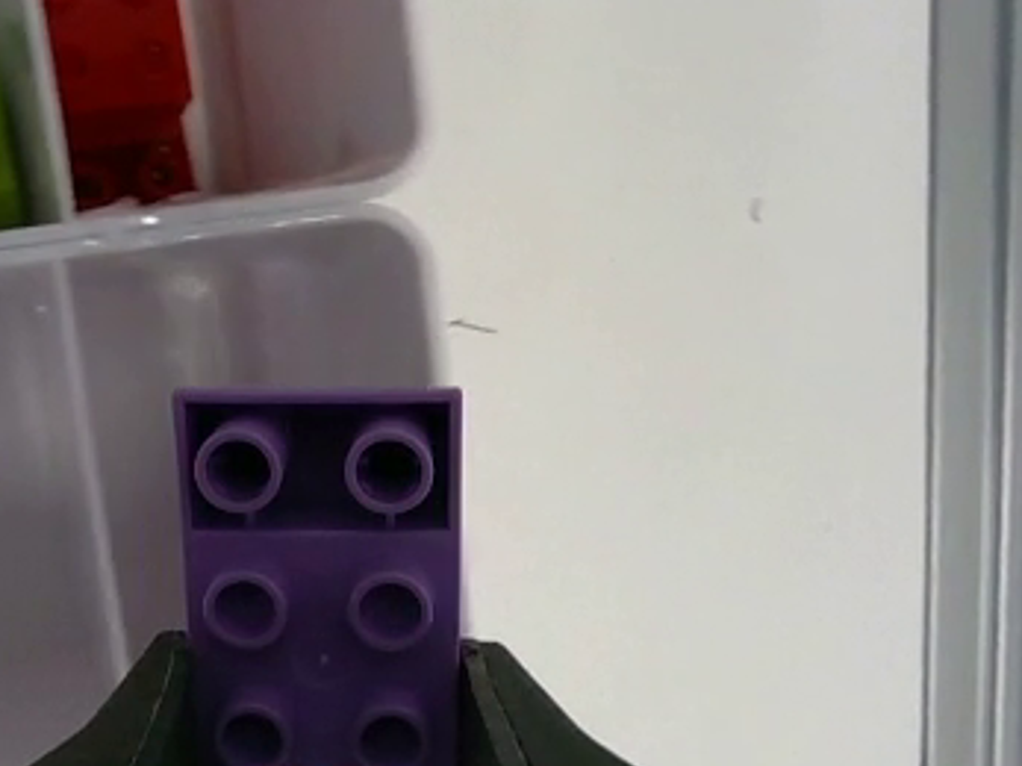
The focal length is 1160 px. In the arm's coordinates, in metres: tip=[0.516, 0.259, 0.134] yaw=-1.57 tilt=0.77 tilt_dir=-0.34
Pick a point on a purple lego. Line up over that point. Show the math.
Purple lego: pixel (322, 546)
Where the gripper would land: (332, 662)
Gap right in the image ~ -0.008 m
Gap up in the image ~ 0.019 m
Image right, in the arm's axes = (cos(yaw), sin(yaw)) = (cos(-1.57), sin(-1.57)) = (0.001, -1.000)
Image up, in the arm's axes = (-sin(yaw), cos(yaw)) = (1.000, 0.001)
Move = gap right * image right + gap up * image up = -0.008 * (0.001, -1.000) + 0.019 * (1.000, 0.001) = (0.019, 0.008) m
New position = tip + move = (0.516, 0.259) + (0.019, 0.008) = (0.535, 0.267) m
Distance to move = sqrt(0.019**2 + 0.008**2) = 0.021 m
Lined up before the move (within 0.02 m)? 0.021 >= 0.02, so no
